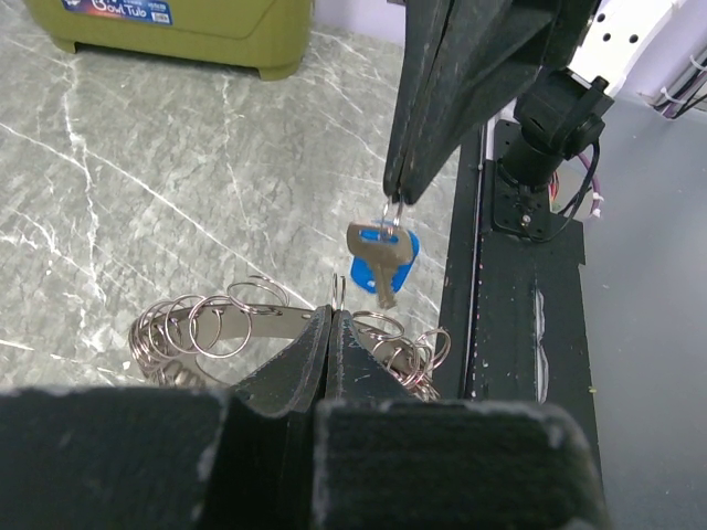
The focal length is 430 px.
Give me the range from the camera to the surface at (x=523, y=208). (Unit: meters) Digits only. 0.510
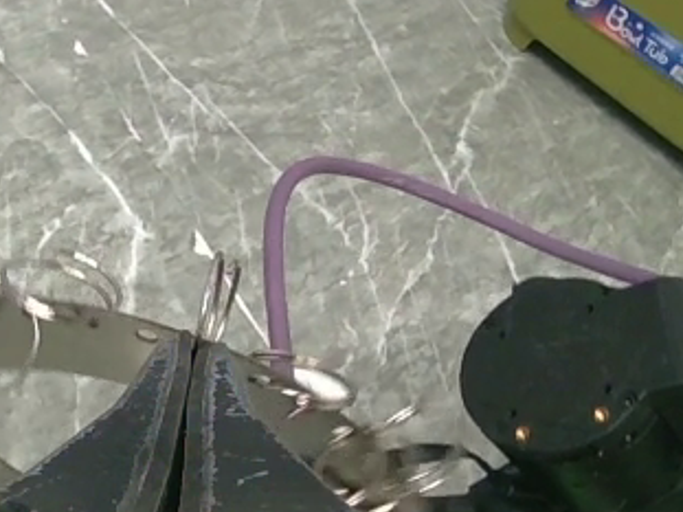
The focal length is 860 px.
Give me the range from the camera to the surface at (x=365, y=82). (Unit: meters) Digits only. 0.682
